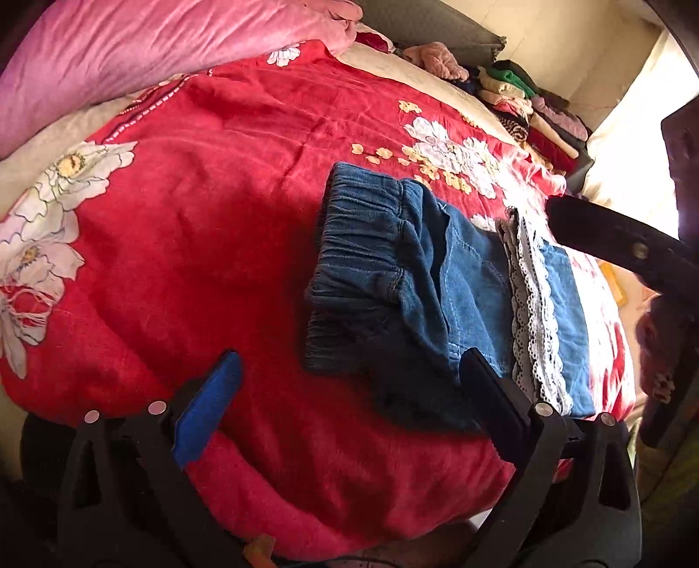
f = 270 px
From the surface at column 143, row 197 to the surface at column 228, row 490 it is 6.8 inches.
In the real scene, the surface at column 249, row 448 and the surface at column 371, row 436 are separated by 2.4 inches, point to point.
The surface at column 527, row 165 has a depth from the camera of 19.7 inches.
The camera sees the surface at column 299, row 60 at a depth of 16.1 inches.
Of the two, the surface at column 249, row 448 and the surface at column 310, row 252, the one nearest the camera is the surface at column 249, row 448.
